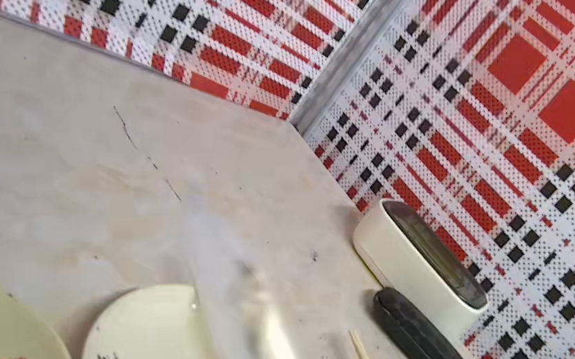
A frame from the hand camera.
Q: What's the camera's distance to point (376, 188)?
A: 81.2 cm
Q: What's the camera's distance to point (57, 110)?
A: 47.5 cm
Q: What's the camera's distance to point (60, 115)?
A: 47.1 cm
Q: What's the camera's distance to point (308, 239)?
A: 56.7 cm
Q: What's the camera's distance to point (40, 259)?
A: 33.8 cm
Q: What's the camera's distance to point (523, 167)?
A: 64.8 cm
